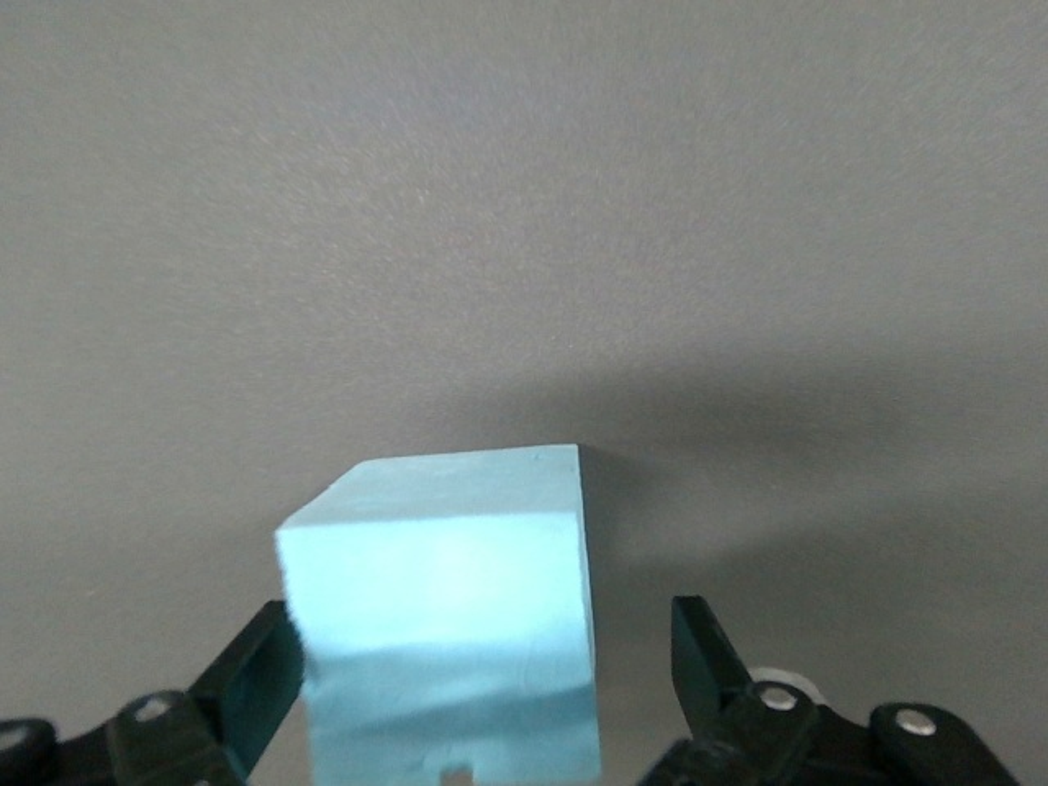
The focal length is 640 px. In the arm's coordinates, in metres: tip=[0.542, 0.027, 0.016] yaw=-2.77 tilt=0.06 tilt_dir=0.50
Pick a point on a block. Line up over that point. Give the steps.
Block: at (442, 605)
Going straight down, the gripper lands at: (489, 640)
Gap right in the picture ~ -0.004 m
Gap up in the picture ~ 0.026 m
Picture right, in the arm's axes = (cos(yaw), sin(yaw)) = (cos(-2.77), sin(-2.77)) = (-0.932, -0.363)
Picture up, in the arm's axes = (-sin(yaw), cos(yaw)) = (0.363, -0.932)
Move = gap right * picture right + gap up * picture up = -0.004 * (-0.932, -0.363) + 0.026 * (0.363, -0.932) = (0.013, -0.023) m
Goal = tip + move = (0.542, 0.027) + (0.013, -0.023) = (0.555, 0.004) m
Length of the move = sqrt(0.013**2 + (-0.023)**2) = 0.026 m
Lined up already (within 0.02 m)? 0.026 >= 0.02, so no
